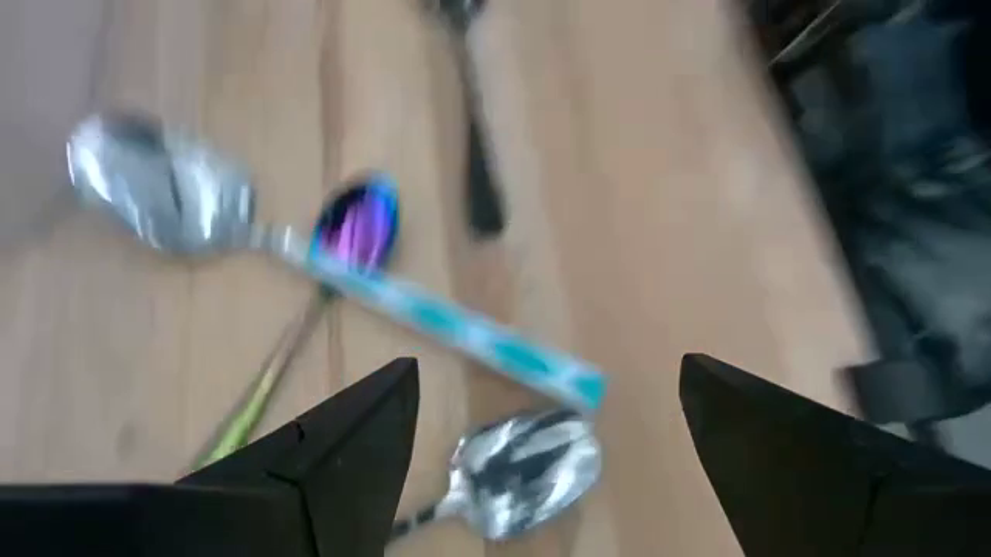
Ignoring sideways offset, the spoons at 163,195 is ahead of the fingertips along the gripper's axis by 0.10 m.
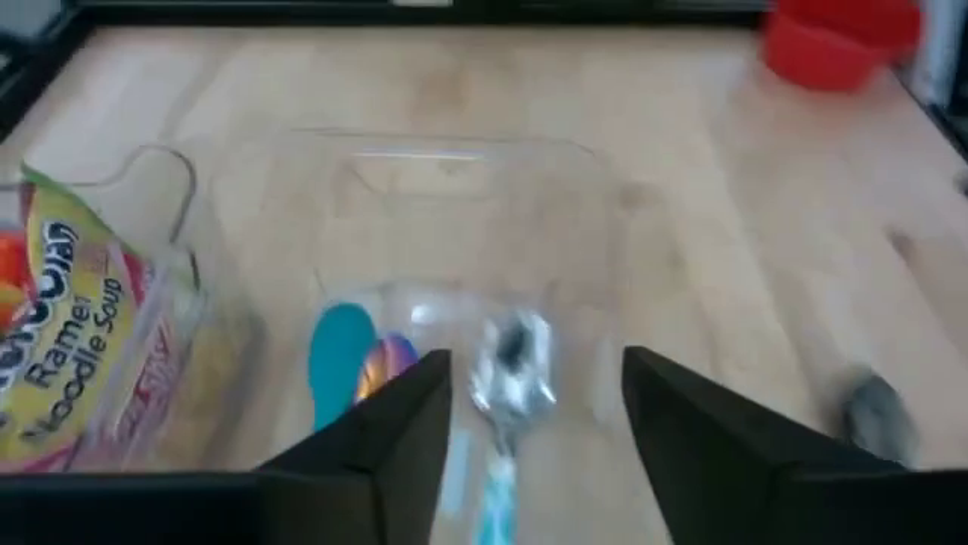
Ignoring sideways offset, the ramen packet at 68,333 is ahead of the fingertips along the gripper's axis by 0.05 m.
